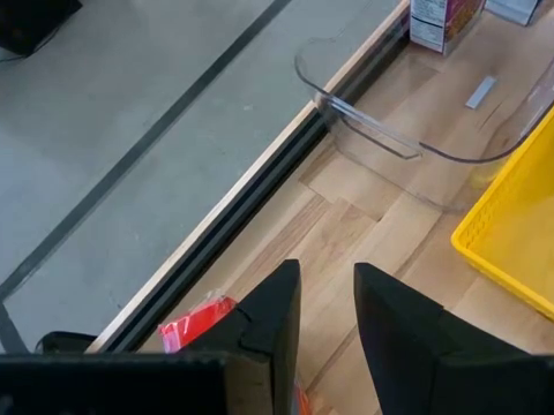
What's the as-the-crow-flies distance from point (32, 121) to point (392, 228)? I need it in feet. around 6.9 ft
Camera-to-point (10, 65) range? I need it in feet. around 7.0 ft
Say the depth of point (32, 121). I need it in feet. around 6.2 ft
